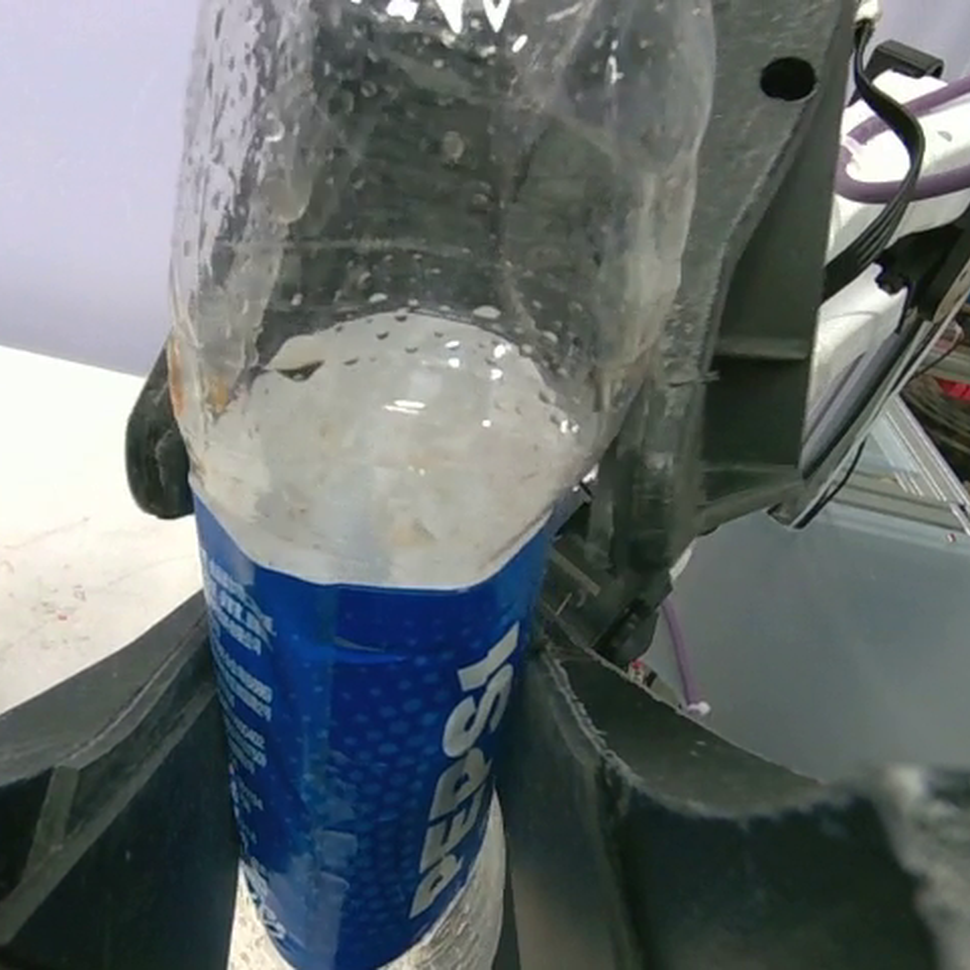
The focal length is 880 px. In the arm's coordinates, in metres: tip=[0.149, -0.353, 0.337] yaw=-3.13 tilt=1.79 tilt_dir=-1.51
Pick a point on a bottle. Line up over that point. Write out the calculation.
Bottle: at (439, 170)
Going straight down, the gripper lands: below the image
Gap right in the image ≈ -0.010 m
Gap up in the image ≈ -0.035 m (measured parallel to the ground, though from here the point appears above the landing spot)
Image right, in the arm's axes = (cos(yaw), sin(yaw)) = (cos(-3.13), sin(-3.13)) = (-1.000, -0.012)
Image up, in the arm's axes = (-sin(yaw), cos(yaw)) = (0.012, -1.000)
Move = gap right × image right + gap up × image up = -0.010 × (-1.000, -0.012) + (-0.035) × (0.012, -1.000) = (0.010, 0.035) m
New position = tip + move = (0.149, -0.353) + (0.010, 0.035) = (0.159, -0.318) m
Distance to move = √(0.010² + 0.035²) = 0.036 m
Lined up before the move (within 0.02 m)? 0.036 ≥ 0.02, so no
